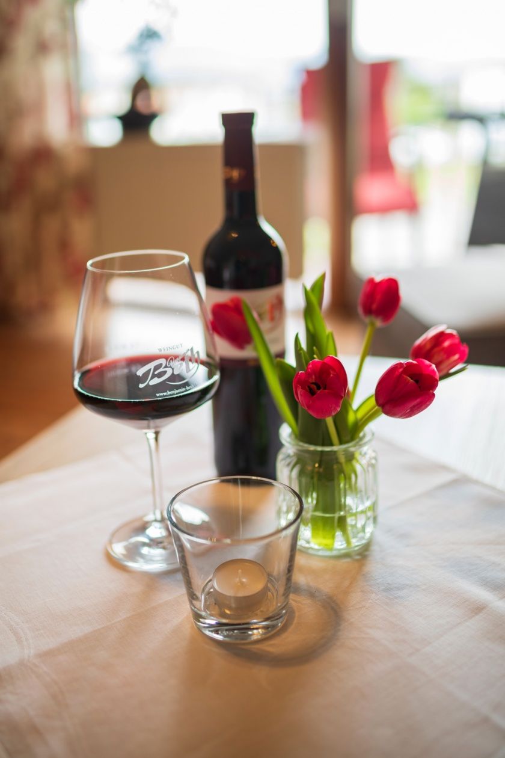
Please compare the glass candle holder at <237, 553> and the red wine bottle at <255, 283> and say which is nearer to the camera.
the glass candle holder

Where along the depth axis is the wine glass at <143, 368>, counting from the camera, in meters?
roughly 0.761 meters

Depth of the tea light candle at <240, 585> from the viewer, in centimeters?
roughly 68.8 centimeters

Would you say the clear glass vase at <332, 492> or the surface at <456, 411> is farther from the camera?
the surface at <456, 411>

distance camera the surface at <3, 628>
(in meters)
roughly 0.704 meters

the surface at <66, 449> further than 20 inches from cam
yes

